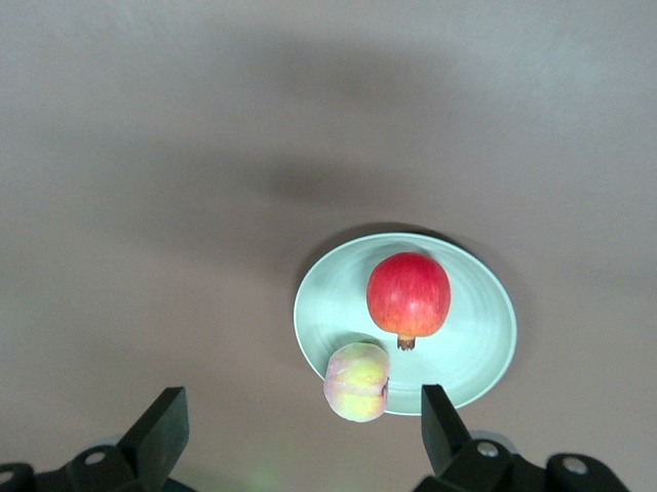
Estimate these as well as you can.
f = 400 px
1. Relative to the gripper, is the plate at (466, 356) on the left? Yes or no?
no
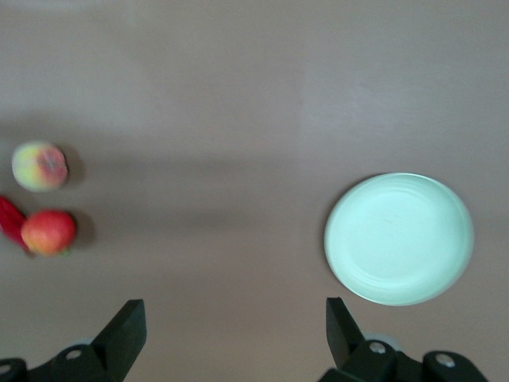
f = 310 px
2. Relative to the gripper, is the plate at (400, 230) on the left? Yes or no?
no
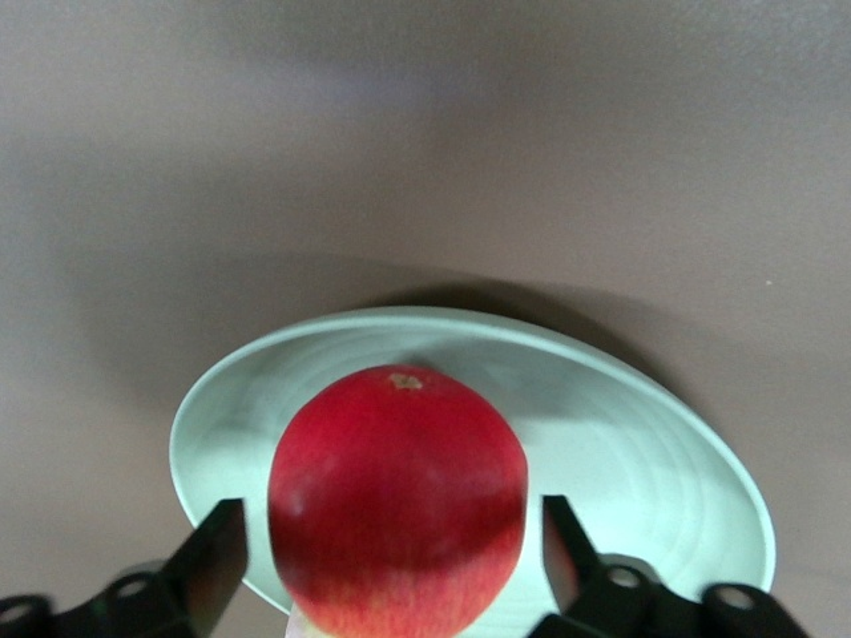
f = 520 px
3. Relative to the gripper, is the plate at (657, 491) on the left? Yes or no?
no
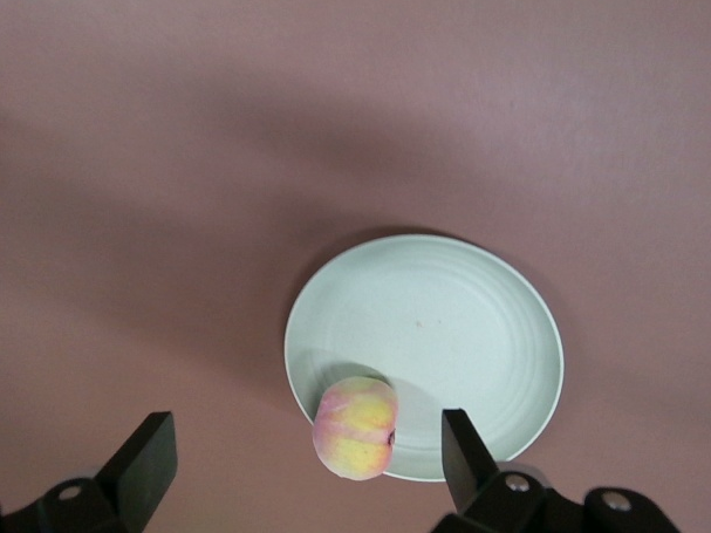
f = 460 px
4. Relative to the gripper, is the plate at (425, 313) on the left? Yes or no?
no
